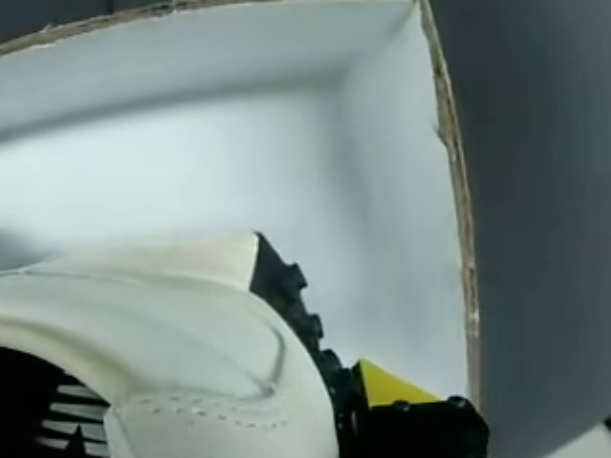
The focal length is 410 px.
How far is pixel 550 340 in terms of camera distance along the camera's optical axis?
0.26 metres

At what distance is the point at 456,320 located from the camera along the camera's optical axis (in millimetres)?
134

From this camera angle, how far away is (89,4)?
193 mm

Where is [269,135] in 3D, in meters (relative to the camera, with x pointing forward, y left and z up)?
(0.214, 0.020, 0.050)

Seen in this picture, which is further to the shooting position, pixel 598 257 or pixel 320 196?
pixel 598 257

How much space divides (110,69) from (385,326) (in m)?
0.20

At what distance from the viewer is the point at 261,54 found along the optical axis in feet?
0.51

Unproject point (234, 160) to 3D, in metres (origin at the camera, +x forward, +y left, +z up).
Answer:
(0.212, 0.038, 0.037)

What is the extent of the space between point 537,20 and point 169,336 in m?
0.32

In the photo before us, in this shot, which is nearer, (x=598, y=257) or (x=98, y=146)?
(x=98, y=146)

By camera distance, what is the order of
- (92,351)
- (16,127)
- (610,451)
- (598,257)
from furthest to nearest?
1. (610,451)
2. (598,257)
3. (16,127)
4. (92,351)

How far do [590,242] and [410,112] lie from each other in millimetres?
223

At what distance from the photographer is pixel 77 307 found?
7.2cm

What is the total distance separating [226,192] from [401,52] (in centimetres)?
11.7

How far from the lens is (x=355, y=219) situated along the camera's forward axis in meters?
0.22

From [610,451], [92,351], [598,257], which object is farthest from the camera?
[610,451]

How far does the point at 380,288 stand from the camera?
22.6 cm

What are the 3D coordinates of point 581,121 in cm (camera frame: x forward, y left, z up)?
(25.1, -21.2, 8.0)

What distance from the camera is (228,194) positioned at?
0.697 ft

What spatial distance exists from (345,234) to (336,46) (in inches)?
4.08

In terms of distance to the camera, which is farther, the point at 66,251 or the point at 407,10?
the point at 66,251

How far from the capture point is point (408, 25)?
5.01 inches

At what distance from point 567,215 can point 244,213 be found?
0.23 metres
